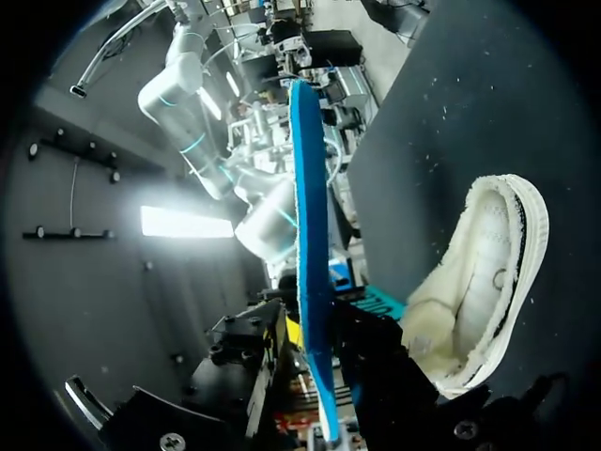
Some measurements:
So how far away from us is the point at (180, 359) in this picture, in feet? 7.7 ft
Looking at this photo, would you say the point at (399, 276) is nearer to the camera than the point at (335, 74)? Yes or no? Yes
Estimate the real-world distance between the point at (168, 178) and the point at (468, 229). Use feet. 12.4 ft
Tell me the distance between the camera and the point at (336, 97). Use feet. 5.2 ft
